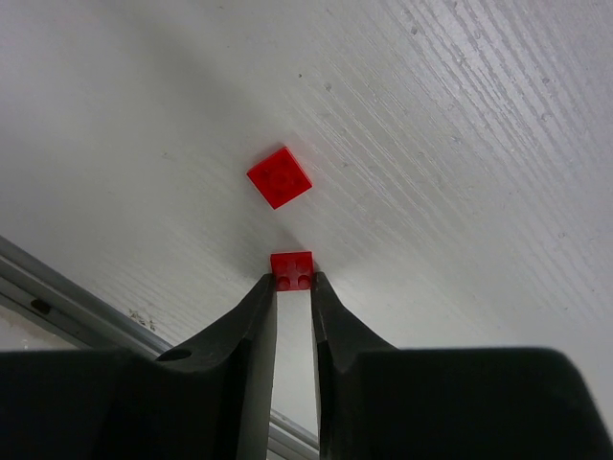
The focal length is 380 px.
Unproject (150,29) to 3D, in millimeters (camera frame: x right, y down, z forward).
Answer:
(-45, -58, 108)

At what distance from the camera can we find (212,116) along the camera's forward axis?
0.120m

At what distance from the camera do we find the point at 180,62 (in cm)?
11.2

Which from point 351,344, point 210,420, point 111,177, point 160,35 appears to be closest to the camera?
point 210,420

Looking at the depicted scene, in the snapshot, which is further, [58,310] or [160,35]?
[58,310]

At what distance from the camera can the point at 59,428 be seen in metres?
0.030

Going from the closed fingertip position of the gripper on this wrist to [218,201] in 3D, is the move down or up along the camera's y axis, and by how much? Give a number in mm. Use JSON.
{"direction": "up", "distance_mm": 30}

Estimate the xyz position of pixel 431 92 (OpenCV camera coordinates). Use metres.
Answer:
(0.038, -0.043, 0.115)

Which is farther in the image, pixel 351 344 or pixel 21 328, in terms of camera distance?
pixel 21 328

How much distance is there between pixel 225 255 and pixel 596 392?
0.620 feet

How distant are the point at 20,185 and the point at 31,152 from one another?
14mm

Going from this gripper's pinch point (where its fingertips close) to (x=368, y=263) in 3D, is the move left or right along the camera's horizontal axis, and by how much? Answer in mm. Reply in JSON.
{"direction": "right", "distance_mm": 28}

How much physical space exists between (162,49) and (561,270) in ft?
0.533

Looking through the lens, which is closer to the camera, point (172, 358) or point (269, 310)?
point (172, 358)

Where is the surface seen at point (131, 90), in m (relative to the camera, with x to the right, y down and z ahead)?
(-0.055, -0.044, 0.116)

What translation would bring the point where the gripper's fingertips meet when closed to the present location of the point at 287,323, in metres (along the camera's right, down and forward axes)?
(-0.004, 0.020, 0.013)

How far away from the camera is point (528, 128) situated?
0.395 feet

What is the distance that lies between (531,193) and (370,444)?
0.128 meters

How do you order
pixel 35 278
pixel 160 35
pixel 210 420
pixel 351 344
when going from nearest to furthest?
1. pixel 210 420
2. pixel 351 344
3. pixel 160 35
4. pixel 35 278

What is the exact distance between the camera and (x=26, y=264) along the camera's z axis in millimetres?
149

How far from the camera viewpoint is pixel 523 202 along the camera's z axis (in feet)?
0.437

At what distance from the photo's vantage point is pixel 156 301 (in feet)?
0.515

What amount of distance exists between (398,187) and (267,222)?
48 millimetres

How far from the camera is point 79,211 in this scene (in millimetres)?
137

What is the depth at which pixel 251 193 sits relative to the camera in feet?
0.435

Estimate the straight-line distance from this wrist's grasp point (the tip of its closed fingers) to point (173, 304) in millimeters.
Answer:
53

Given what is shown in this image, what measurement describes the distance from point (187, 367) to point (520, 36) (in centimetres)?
12.2
